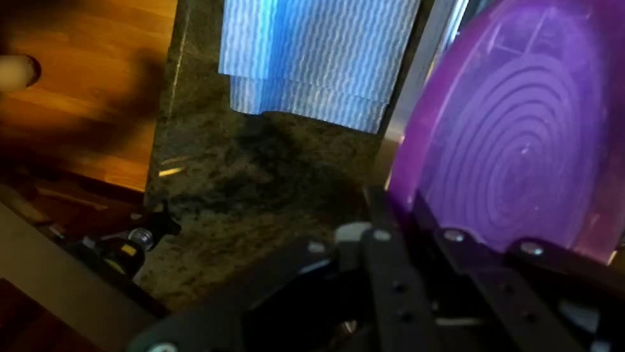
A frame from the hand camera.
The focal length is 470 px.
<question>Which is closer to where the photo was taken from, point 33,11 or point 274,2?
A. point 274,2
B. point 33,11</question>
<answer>A</answer>
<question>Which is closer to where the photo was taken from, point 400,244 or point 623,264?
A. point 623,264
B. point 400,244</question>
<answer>B</answer>
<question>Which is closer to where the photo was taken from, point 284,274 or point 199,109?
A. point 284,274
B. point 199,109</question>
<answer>A</answer>
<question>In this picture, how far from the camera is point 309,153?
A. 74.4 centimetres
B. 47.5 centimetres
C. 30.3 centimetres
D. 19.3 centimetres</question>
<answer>B</answer>
